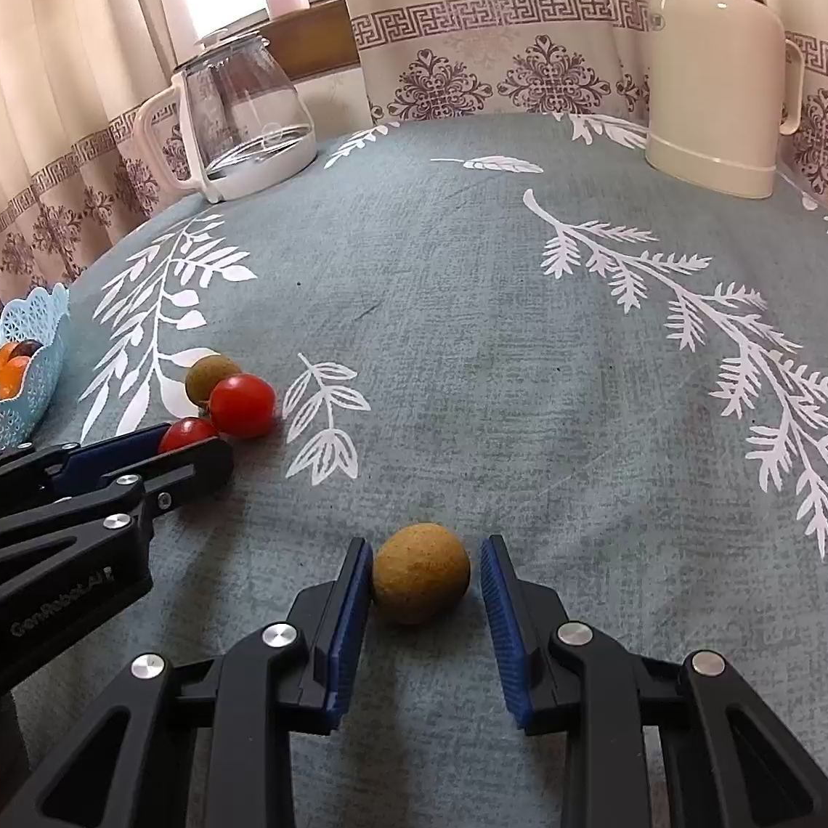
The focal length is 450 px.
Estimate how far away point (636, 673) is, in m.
0.067
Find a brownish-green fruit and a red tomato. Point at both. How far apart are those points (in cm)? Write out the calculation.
Brownish-green fruit: at (420, 568), depth: about 10.8 cm
Red tomato: at (242, 401), depth: about 16.2 cm
Offset in the image plane: about 8.3 cm
Depth offset = 16.2 - 10.8 = 5.4 cm
Distance = sqrt(offset in the image plane^2 + depth offset^2) = sqrt(8.3^2 + 5.4^2) = 9.9 cm
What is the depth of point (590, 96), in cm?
41.9
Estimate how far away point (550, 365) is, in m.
0.170
